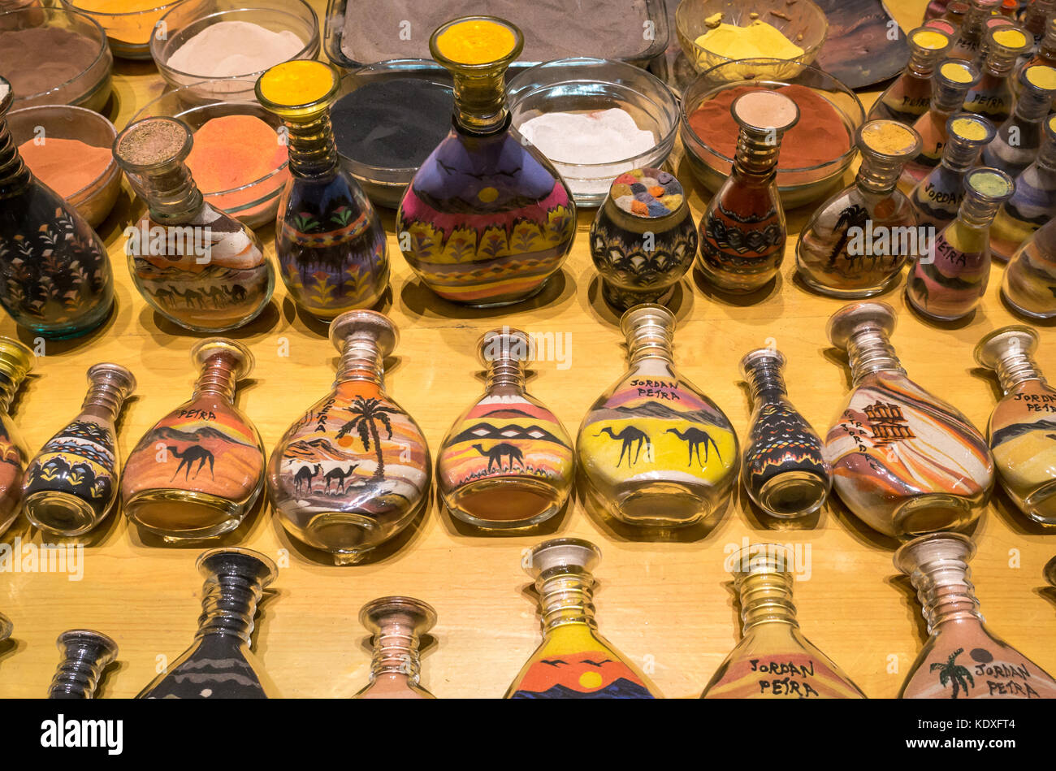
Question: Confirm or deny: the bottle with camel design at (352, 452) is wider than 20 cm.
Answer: No.

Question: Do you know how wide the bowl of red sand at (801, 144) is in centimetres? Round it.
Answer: Approximately 11 cm.

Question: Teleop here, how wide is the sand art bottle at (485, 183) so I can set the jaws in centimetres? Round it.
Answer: Approximately 9 cm.

